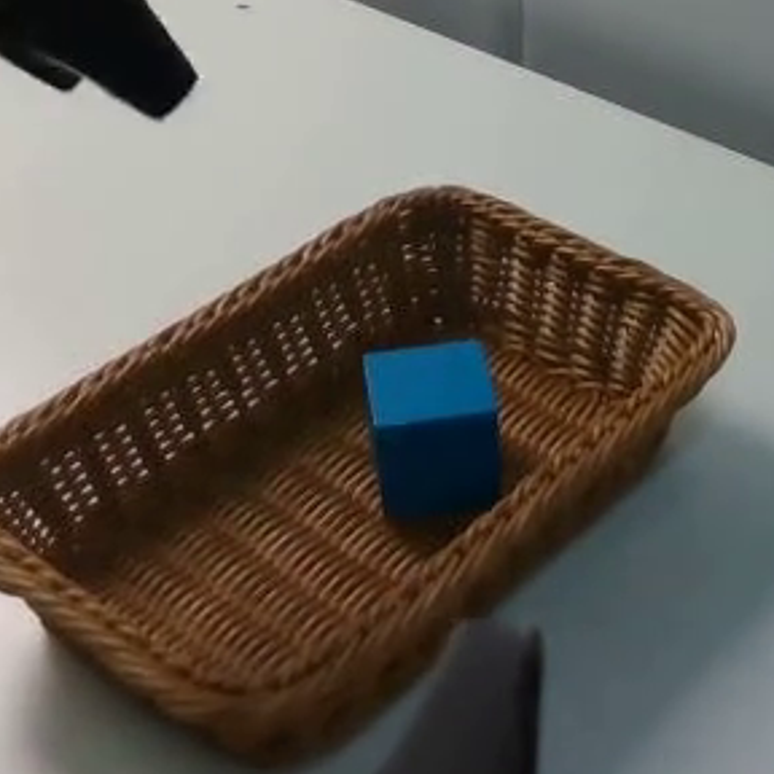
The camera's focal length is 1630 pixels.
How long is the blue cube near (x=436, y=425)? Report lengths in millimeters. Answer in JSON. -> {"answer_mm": 73}
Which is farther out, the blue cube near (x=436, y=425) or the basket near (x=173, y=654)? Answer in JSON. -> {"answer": "blue cube"}
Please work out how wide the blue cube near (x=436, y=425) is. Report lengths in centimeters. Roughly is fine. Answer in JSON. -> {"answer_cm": 5}
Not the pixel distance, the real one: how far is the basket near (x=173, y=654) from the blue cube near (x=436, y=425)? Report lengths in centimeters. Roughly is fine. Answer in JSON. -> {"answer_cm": 15}
